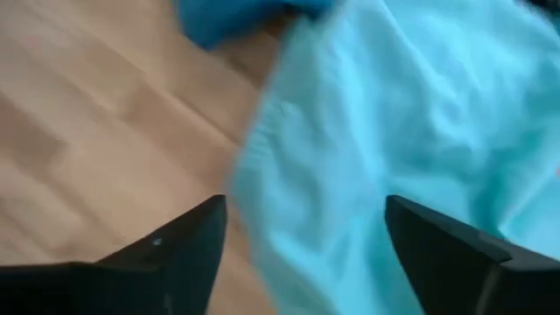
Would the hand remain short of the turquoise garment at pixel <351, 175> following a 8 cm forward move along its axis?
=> no
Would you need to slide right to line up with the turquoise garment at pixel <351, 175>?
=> yes
